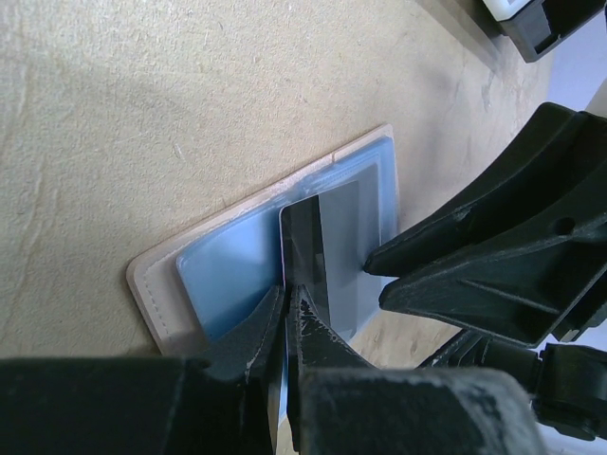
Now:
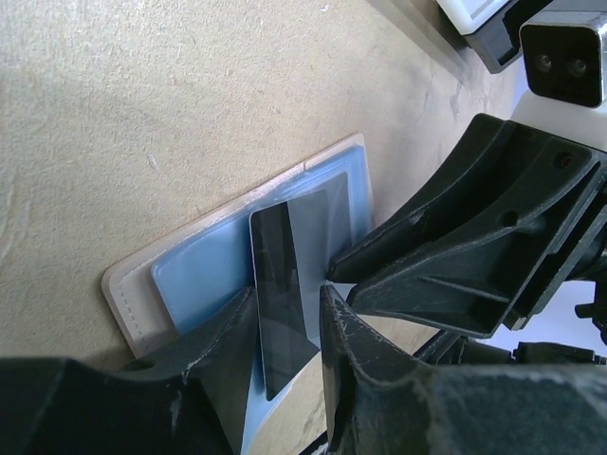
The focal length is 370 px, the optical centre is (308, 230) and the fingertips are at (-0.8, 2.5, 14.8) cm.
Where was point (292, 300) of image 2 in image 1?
[319, 300]
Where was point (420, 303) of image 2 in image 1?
[458, 306]
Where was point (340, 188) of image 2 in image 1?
[371, 180]
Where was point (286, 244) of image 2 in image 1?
[316, 239]
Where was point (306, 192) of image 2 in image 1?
[338, 184]
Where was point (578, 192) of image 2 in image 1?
out of view
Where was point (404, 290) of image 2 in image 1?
[441, 292]
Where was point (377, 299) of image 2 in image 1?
[411, 298]
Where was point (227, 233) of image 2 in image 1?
[252, 226]
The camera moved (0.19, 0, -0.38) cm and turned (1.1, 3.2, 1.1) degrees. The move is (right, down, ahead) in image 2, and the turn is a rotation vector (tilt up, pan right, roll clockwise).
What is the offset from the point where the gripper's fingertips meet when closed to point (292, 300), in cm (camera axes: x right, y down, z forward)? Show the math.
In image 1: (319, 300)
Lens distortion: small
Without the rotation = (319, 300) rotated by (-1.1, -3.2, -1.1) degrees = (300, 307)
Parallax in x = 300 − 292 = 8 px, too small to triangulate
Estimated depth ≈ 17.0 cm
Right of the camera = (x − centre x) × depth ÷ focal length = (292 − 308) × 17.0 ÷ 370 = -0.7 cm
Down from the camera = (y − centre y) × depth ÷ focal length = (300 − 230) × 17.0 ÷ 370 = 3.2 cm
Offset = (right, down, depth) − fingertips = (-0.7, 3.2, 17.0) − (-0.8, 2.5, 14.8) = (0.1, 0.7, 2.2) cm
Between the fingers? no
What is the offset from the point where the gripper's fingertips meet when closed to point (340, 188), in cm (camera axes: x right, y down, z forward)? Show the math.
In image 1: (371, 180)
Lens distortion: small
Without the rotation = (371, 180) rotated by (-1.1, -3.2, -1.1) degrees = (349, 187)
Parallax in x = 349 − 340 = 9 px, too small to triangulate
Estimated depth ≈ 19.4 cm
Right of the camera = (x − centre x) × depth ÷ focal length = (340 − 308) × 19.4 ÷ 370 = 1.7 cm
Down from the camera = (y − centre y) × depth ÷ focal length = (188 − 230) × 19.4 ÷ 370 = -2.2 cm
Offset = (right, down, depth) − fingertips = (1.7, -2.2, 19.4) − (-0.8, 2.5, 14.8) = (2.5, -4.7, 4.6) cm
Between the fingers? no
